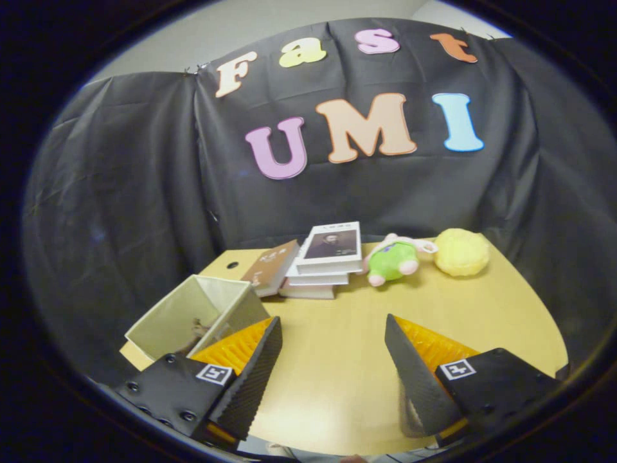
Camera distance of the spot at (492, 279)? -> approx. 15.5 in
Which lies at a shorter distance from the camera: the spot at (195, 308) or the spot at (312, 348)? -> the spot at (312, 348)
Which is further off, the spot at (182, 222) or the open storage box @ (195, 314)? -> the spot at (182, 222)
How far do you reckon the spot at (217, 275) is from the open storage box @ (195, 314)? -> approx. 14.5 in
depth from camera for the spot at (217, 275) -> approx. 31.1 in
